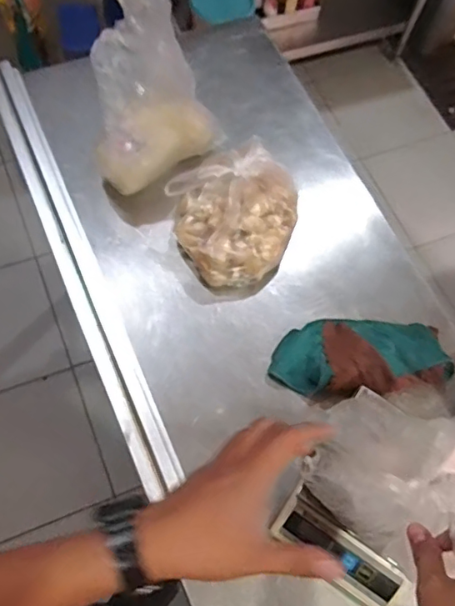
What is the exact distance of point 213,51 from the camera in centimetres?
104.9

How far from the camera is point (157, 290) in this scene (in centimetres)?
88.5

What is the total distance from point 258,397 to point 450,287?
4.048 ft

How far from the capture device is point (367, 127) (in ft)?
6.42

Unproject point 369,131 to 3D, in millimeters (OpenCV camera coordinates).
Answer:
(494, -595, 1956)

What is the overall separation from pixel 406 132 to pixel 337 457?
5.352 feet

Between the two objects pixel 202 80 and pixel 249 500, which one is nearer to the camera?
pixel 249 500

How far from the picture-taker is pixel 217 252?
83.0 centimetres

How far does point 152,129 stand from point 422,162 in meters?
1.38

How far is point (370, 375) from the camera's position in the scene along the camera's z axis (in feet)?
2.57

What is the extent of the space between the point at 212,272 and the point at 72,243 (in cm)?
23.3

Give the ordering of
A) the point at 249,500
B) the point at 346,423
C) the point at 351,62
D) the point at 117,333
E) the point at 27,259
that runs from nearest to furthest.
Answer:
the point at 249,500 < the point at 346,423 < the point at 117,333 < the point at 27,259 < the point at 351,62

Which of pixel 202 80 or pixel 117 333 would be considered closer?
pixel 117 333

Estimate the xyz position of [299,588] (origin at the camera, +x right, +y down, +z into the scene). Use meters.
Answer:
(0.092, 0.365, 0.678)

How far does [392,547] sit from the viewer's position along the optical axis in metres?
0.56

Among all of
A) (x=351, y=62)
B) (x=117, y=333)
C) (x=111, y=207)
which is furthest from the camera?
(x=351, y=62)

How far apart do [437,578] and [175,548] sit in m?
0.20

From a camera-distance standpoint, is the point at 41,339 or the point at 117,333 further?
the point at 41,339

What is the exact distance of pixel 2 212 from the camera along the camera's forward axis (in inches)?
68.48

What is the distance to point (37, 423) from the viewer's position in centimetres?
150.5

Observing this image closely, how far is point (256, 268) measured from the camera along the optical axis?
0.85 m

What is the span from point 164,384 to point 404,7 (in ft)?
5.99

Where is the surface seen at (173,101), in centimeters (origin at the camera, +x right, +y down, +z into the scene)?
(-8.0, -29.7, 82.8)
